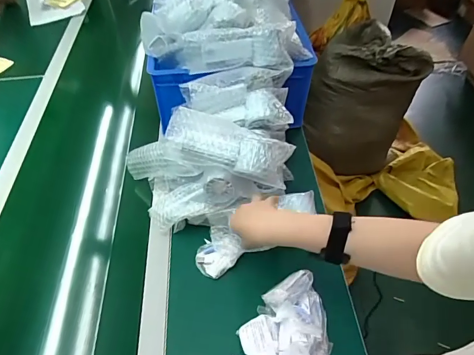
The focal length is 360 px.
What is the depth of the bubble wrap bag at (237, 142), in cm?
61.6
